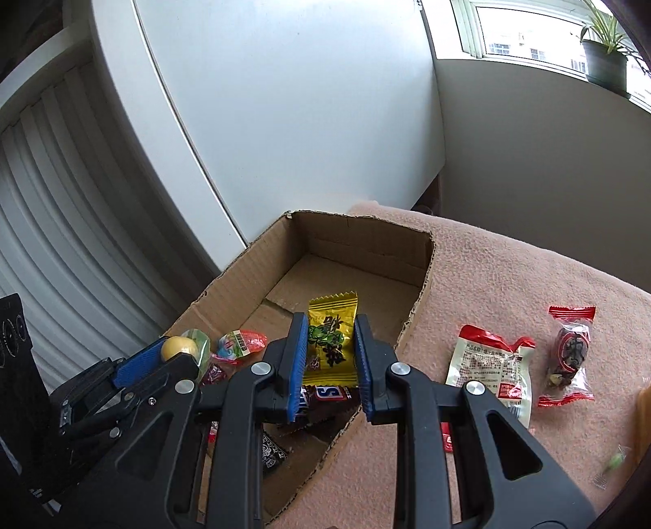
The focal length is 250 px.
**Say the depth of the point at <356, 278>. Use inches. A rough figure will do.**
Approximately 10 inches

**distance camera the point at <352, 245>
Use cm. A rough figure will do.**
Approximately 25 centimeters

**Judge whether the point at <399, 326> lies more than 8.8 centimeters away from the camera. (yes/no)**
Yes

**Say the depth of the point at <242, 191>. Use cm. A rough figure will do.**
Approximately 23 centimeters

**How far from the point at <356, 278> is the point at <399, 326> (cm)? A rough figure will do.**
Approximately 7 centimeters

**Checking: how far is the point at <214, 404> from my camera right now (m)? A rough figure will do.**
Approximately 0.06 meters

